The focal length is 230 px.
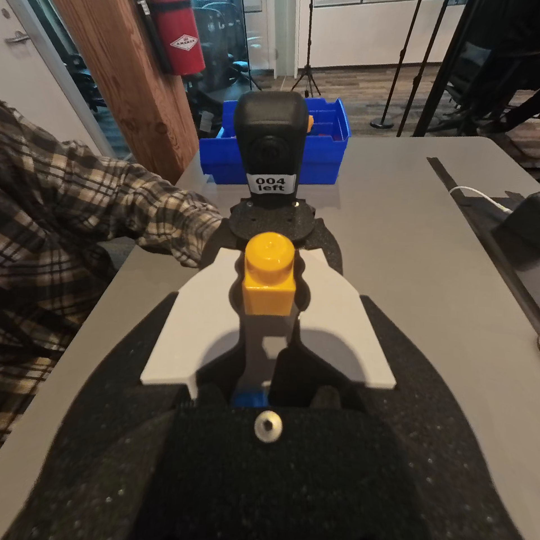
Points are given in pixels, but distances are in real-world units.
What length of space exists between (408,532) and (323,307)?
58 mm

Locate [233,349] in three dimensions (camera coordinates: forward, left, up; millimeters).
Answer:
(70, 11, -25)

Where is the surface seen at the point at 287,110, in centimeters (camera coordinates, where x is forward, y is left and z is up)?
(13.0, -1.0, 9.2)

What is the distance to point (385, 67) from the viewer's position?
12.934 feet

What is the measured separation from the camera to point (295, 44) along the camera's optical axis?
11.512 feet

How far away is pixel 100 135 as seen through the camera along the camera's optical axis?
194.1cm

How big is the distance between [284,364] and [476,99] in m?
2.517

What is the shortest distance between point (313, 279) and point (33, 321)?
0.415 m

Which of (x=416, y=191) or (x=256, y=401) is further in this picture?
(x=416, y=191)

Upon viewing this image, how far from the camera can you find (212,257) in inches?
6.98

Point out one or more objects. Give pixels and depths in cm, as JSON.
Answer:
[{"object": "shiny blue plastic bin", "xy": [321, 157], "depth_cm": 43.7}, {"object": "soft plaid cloth sleeve", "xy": [87, 204], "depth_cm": 34.5}, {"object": "grained wooden post", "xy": [131, 87], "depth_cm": 60.6}, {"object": "smooth matt grey table", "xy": [409, 233], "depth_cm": 38.7}]

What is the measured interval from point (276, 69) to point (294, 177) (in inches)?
192.34

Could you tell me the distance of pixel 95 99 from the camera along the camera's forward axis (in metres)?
2.943

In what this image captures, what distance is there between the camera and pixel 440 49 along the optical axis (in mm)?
3594

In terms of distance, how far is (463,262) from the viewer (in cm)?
34.3

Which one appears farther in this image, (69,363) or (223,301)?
(69,363)

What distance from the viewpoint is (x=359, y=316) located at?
8.3 centimetres

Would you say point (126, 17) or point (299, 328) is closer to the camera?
point (299, 328)
